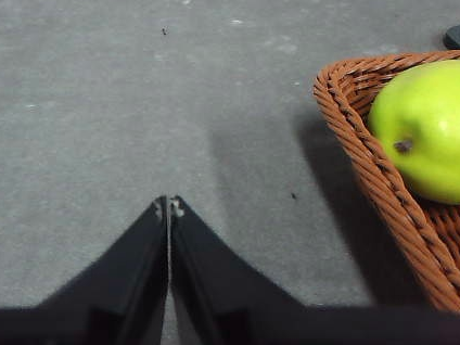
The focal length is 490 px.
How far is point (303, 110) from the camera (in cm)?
37.2
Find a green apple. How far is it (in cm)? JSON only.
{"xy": [438, 117], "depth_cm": 22.9}
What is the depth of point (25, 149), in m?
0.353
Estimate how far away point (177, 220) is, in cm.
11.5
